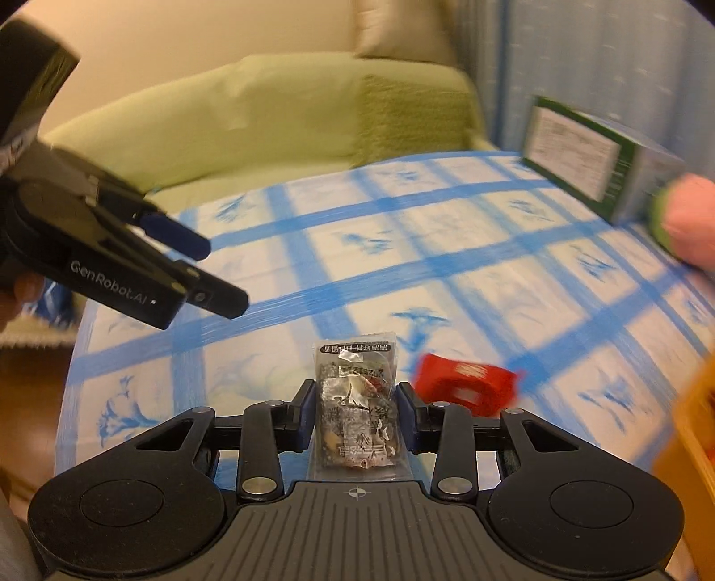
Q: Depth comparison between point 124,94 and point 448,213: which is farther? Tell me briefly.
A: Point 124,94, I'd say.
Q: Would point 481,125 be more than 300 cm from the camera in this shot? (yes/no)
A: No
Q: Which one's nearer, point 421,393 or point 361,54? Tell me briefly.
A: Looks like point 421,393.
Q: how far away is point 163,377 from the camera in this shot
Answer in a sentence.
A: That's 20.7 cm.
Q: How far does point 279,238 lie from the point of view of this shot? Tell me briefly.
A: About 31.8 cm.
